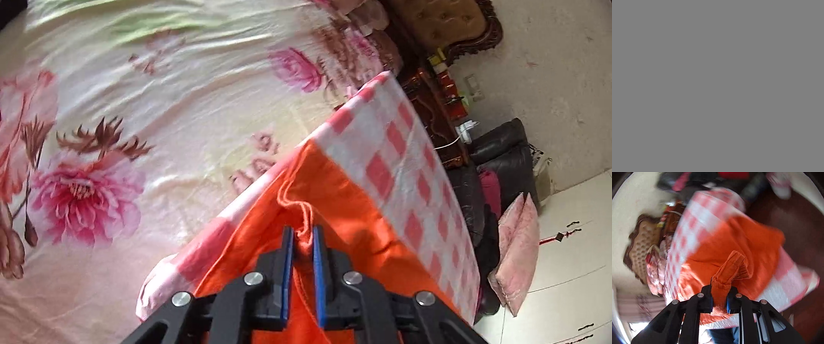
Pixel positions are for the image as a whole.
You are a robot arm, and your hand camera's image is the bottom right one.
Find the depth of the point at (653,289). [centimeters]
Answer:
123.9
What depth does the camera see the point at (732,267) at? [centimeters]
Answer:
8.9
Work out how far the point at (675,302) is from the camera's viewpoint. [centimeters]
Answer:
6.2
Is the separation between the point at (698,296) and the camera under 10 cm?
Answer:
Yes
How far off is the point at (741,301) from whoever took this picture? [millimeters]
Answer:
68
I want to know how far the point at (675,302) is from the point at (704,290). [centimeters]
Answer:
3.7
